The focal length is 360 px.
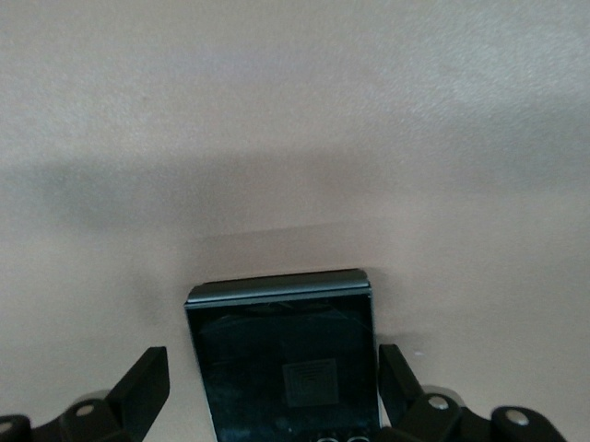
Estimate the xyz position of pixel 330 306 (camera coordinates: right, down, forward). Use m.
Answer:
(0.012, 0.031, 0.133)

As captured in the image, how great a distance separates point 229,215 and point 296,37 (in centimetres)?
7.1

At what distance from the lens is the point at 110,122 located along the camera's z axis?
0.447ft

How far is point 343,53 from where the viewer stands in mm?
127

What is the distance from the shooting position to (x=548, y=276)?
14.3 cm

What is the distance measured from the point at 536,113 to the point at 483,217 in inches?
1.64

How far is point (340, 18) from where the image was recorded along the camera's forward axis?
0.12 metres

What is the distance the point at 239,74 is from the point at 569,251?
146 millimetres

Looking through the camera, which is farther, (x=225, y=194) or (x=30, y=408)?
(x=30, y=408)

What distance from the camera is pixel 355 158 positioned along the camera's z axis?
0.14 m

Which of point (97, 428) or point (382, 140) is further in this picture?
point (382, 140)

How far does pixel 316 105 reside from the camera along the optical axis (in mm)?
132

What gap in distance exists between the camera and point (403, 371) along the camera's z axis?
124 mm

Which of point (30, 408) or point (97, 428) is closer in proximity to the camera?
point (97, 428)

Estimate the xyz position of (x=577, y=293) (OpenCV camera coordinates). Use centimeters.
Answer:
(11.4, 2.9, 14.4)

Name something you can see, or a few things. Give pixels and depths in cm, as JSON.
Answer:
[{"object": "small black phone", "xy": [287, 359], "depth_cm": 14.0}]

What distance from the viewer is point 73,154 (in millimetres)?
140

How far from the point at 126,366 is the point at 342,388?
0.322 feet
